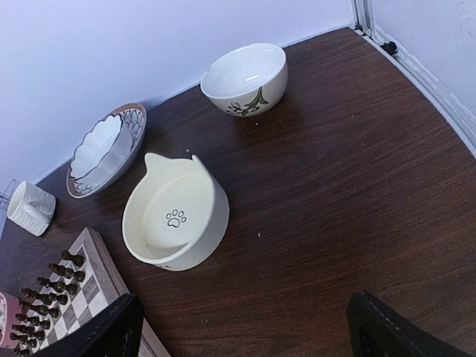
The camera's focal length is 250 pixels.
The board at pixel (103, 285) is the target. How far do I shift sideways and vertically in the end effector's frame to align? left 17.1 cm, then down 13.7 cm
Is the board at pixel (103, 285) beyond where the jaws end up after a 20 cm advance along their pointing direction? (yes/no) no
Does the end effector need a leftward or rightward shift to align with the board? left
